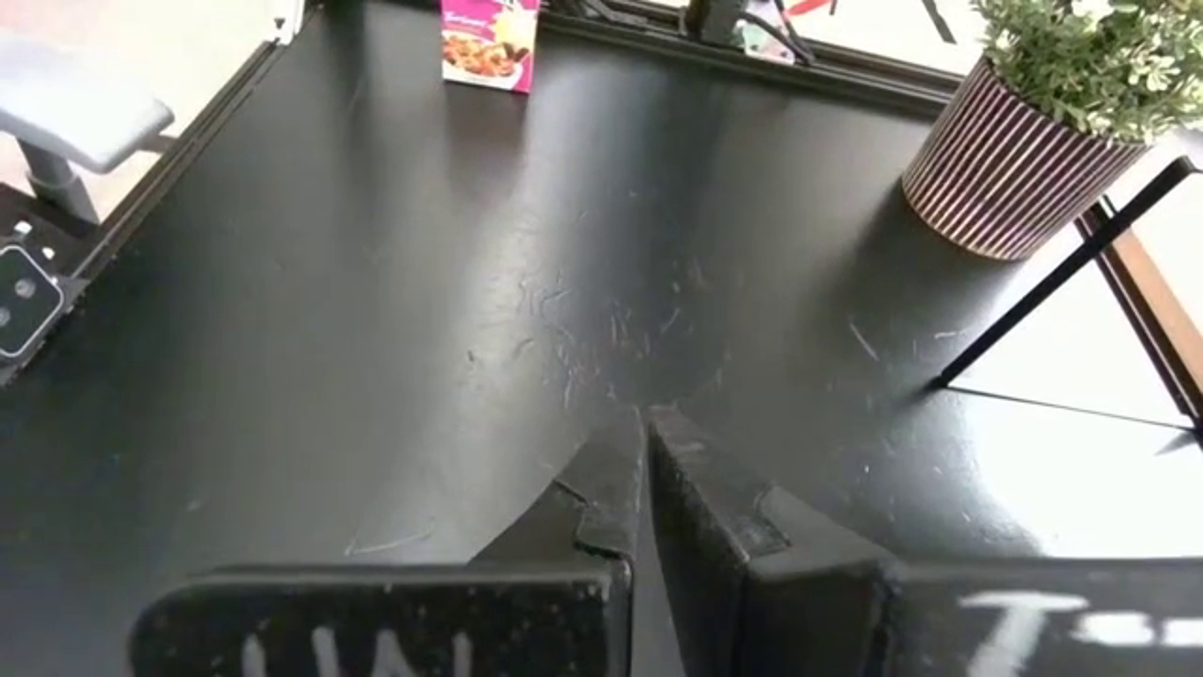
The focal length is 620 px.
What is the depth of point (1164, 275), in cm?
51.0
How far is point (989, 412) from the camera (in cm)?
39.7
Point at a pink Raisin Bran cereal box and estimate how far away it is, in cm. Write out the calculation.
Location: (502, 68)
Opposite edges: (442, 46), (532, 46)
Size in the image = 532 - 442 = 90 px
Real size ≈ 7.2 cm
Distance = focal length * real size / size in the image = 620 * 7.2 / 90 = 49.6 cm
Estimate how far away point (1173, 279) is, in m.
0.510
